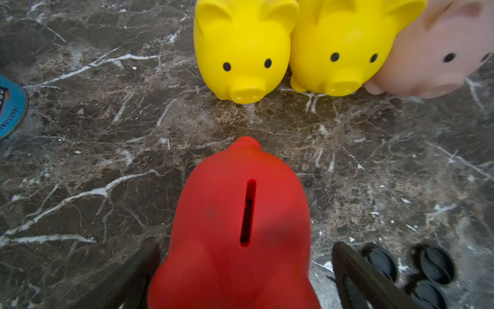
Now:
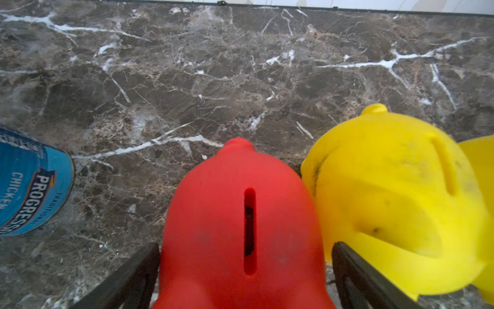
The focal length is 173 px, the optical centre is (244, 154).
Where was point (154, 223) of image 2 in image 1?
[100, 117]
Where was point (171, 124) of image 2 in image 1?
[104, 51]
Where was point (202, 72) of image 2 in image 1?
[124, 10]
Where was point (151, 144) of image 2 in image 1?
[89, 67]
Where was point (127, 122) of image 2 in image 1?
[66, 56]
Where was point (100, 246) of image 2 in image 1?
[59, 140]
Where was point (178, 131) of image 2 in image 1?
[110, 54]
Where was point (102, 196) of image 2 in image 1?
[54, 108]
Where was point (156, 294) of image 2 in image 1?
[108, 160]
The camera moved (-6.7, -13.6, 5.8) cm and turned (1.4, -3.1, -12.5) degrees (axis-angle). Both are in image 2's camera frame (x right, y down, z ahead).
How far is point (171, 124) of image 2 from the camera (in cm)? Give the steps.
Match in image 1: (104, 51)
Lens distortion: small, but non-square pixels can throw off triangulation
Depth ~ 19.8 cm
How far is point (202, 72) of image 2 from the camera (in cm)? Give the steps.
Match in image 1: (124, 10)
Lens distortion: small, but non-square pixels can throw off triangulation
Depth ~ 22.2 cm
